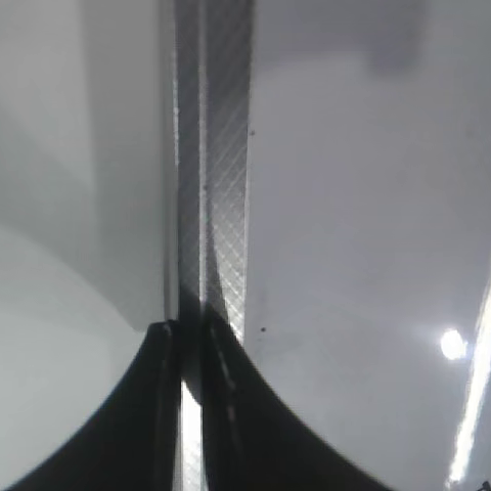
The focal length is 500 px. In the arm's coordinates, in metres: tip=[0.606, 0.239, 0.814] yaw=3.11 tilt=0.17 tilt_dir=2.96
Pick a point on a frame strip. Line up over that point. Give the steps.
Frame strip: at (214, 153)
Going straight down, the gripper lands at: (174, 313)
Gap right in the image ≈ 0.008 m
Gap up in the image ≈ 0.048 m
Image right, in the arm's axes = (cos(yaw), sin(yaw)) = (cos(3.11), sin(3.11)) = (-1.000, 0.032)
Image up, in the arm's axes = (-sin(yaw), cos(yaw)) = (-0.032, -1.000)
Move = gap right × image right + gap up × image up = 0.008 × (-1.000, 0.032) + 0.048 × (-0.032, -1.000) = (-0.010, -0.048) m
Goal = tip + move = (0.606, 0.239) + (-0.010, -0.048) = (0.596, 0.191) m
Distance to move = √((-0.010)² + (-0.048)²) = 0.049 m
Lined up before the move (within 0.02 m)? 0.049 ≥ 0.02, so no
